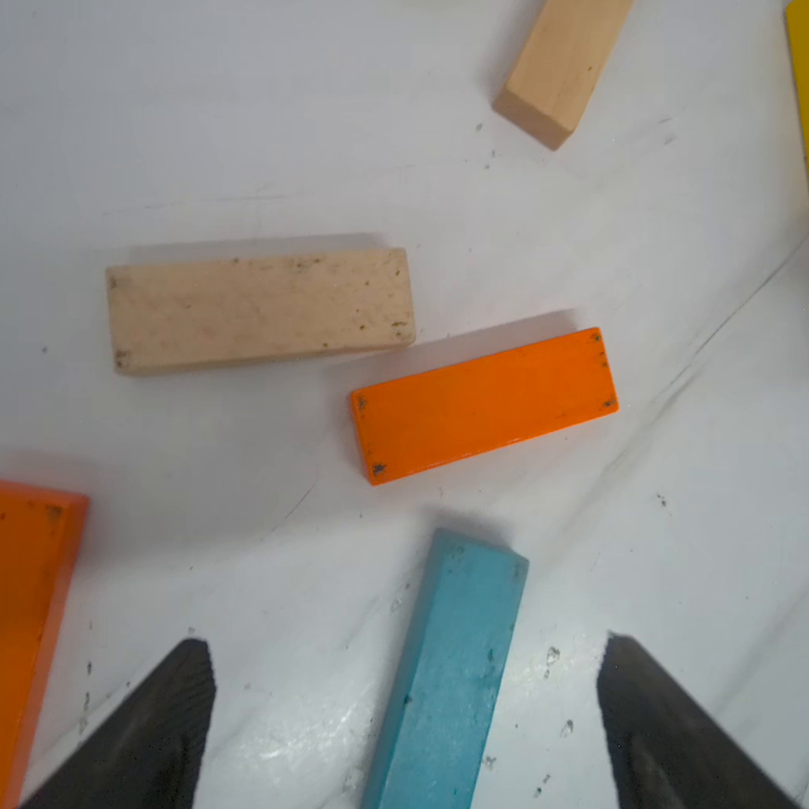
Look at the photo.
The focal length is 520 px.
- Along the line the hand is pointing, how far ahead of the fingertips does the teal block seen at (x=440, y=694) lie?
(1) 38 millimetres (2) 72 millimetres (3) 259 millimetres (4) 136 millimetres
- (1) 38 millimetres
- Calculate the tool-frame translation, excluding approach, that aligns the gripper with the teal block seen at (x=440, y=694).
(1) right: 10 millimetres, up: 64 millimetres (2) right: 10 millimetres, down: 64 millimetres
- (2) right: 10 millimetres, down: 64 millimetres
